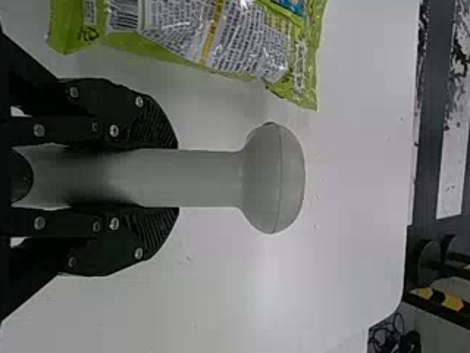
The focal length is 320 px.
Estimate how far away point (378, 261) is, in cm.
48.5
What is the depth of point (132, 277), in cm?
26.6
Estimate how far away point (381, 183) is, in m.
0.471
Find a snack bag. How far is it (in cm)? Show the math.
Position in the image: (248, 40)
Edges: (50, 32), (314, 54)
Size in the image = √((314 − 50)² + (54 − 32)²) = 265 px
Physical size ≈ 21.8 cm
Distance = focal length × physical size ÷ size in the image = 320 × 21.8 ÷ 265 = 26.3 cm
